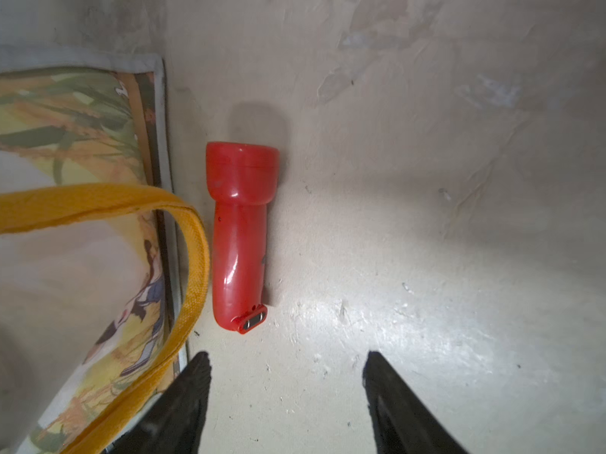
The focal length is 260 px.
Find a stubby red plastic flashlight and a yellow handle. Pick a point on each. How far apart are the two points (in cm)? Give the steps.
Stubby red plastic flashlight: at (243, 166), depth ~ 14.7 cm
Yellow handle: at (49, 207), depth ~ 10.6 cm
Offset across the image ~ 7.8 cm
Depth offset = 14.7 - 10.6 = 4.1 cm
Straight-line distance = sqrt(offset across the image**2 + depth offset**2) = sqrt(7.8**2 + 4.1**2) = 8.8 cm
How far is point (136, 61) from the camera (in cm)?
21.9
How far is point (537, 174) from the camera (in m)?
0.116
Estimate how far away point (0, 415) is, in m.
0.077
